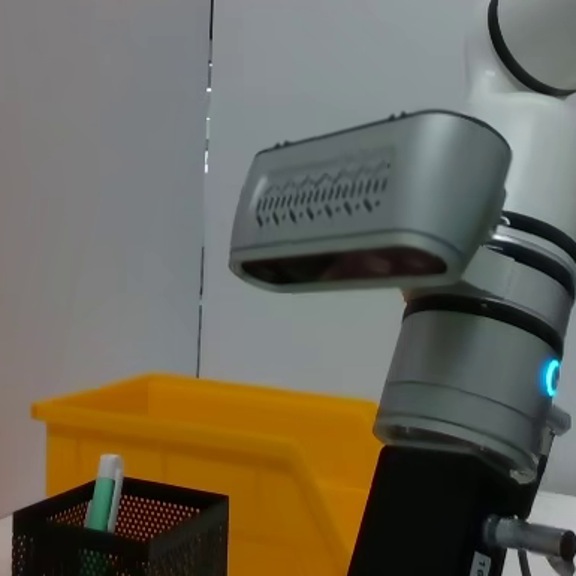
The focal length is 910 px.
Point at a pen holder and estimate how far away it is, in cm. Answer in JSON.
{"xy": [127, 555], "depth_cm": 37.5}
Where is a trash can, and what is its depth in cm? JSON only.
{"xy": [247, 457], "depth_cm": 51.5}
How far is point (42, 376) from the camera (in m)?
0.76
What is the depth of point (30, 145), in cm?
72.8
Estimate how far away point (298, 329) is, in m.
0.96
